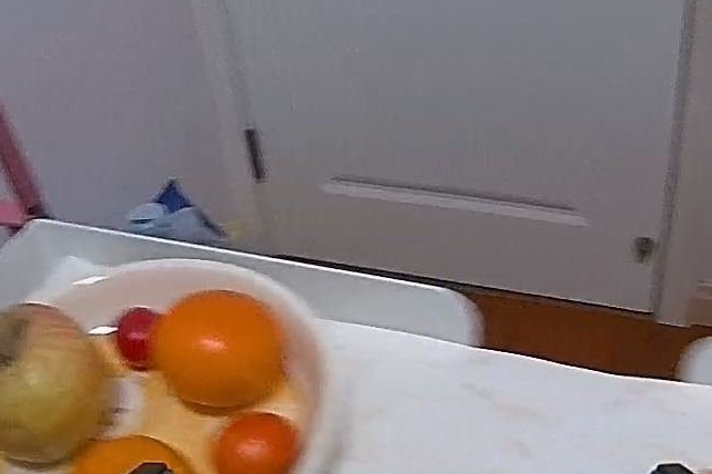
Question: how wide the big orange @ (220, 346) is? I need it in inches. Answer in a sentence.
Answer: Side to side, the width of the big orange @ (220, 346) is about 2.4 inches.

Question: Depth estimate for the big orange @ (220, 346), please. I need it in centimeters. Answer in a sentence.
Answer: The range from the camera to the big orange @ (220, 346) is 35.6 centimeters.

